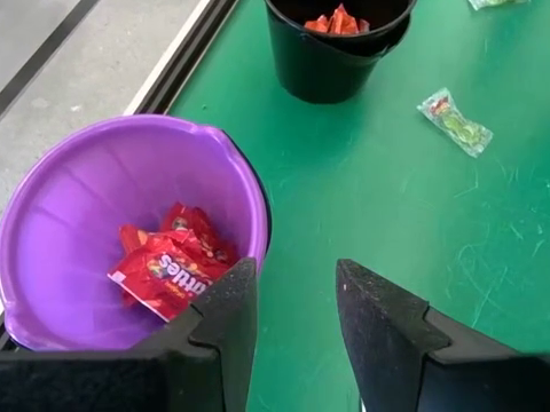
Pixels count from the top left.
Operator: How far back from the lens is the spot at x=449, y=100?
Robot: Somewhere near 42.3 centimetres.
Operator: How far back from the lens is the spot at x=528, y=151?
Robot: Somewhere near 40.3 centimetres.
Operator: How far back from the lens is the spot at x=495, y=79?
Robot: Somewhere near 43.8 centimetres.
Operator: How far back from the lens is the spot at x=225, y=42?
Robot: Somewhere near 45.6 centimetres.
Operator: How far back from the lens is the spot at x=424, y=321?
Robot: Somewhere near 6.9 centimetres.
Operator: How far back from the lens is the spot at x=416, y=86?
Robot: Somewhere near 43.3 centimetres.
